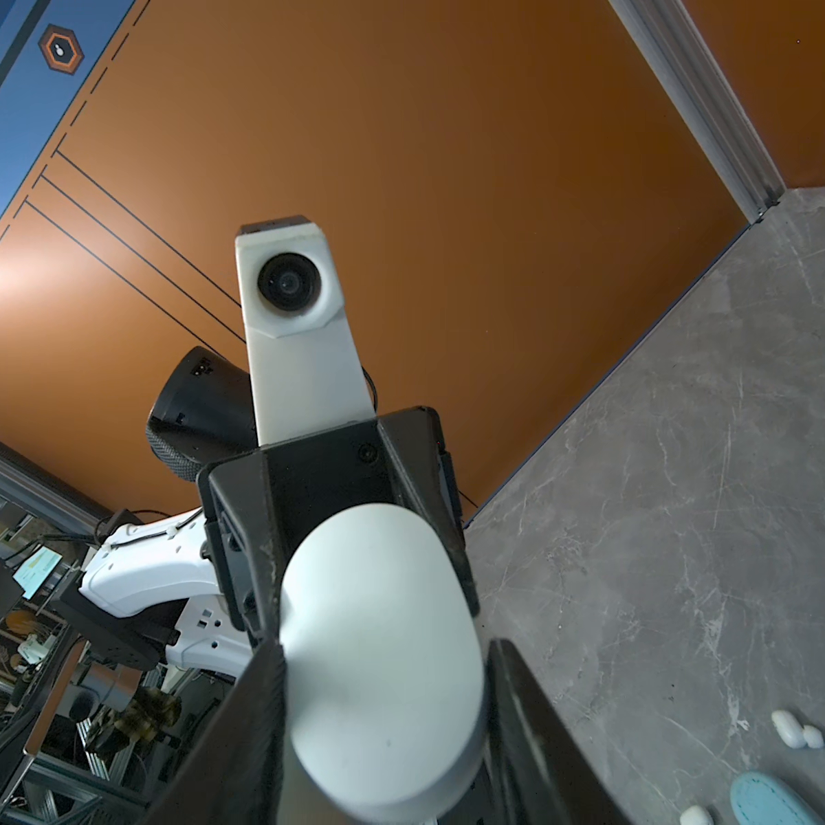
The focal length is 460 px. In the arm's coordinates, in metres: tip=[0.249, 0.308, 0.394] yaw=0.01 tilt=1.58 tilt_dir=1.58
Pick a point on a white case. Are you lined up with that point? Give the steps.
White case: pixel (381, 643)
Where the gripper would land if lowered straight down: (384, 663)
Offset right in the image: about 0.007 m
Offset up in the image: about -0.003 m
Image right, in the arm's axes = (cos(yaw), sin(yaw)) = (cos(0.01), sin(0.01)) = (1.000, 0.010)
Image up, in the arm's axes = (-sin(yaw), cos(yaw)) = (-0.010, 1.000)
Move = offset right * image right + offset up * image up = 0.007 * (1.000, 0.010) + (-0.003) * (-0.010, 1.000) = (0.007, -0.003) m
New position = tip + move = (0.249, 0.308) + (0.007, -0.003) = (0.256, 0.305) m
Distance to move = sqrt(0.007^2 + (-0.003)^2) = 0.008 m
Lined up (within 0.02 m)? 0.008 < 0.02, so yes
